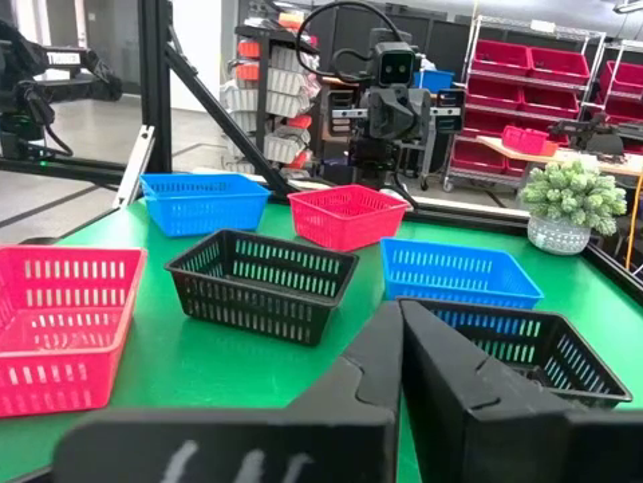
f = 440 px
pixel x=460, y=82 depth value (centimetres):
419
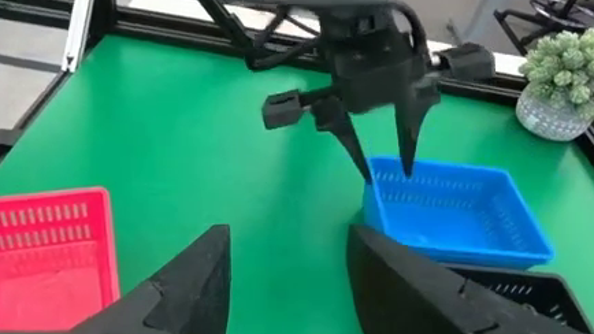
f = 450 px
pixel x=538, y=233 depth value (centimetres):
42
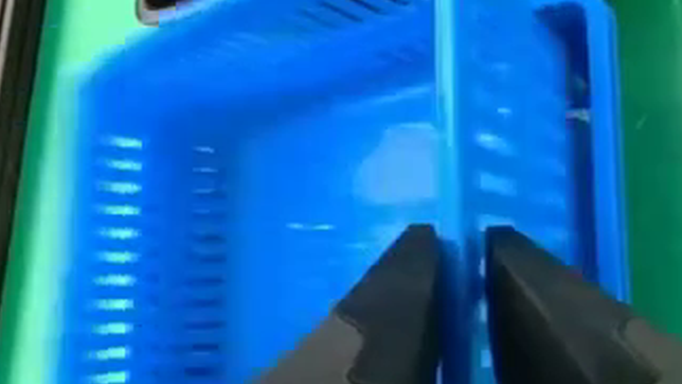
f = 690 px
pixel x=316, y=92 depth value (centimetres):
20
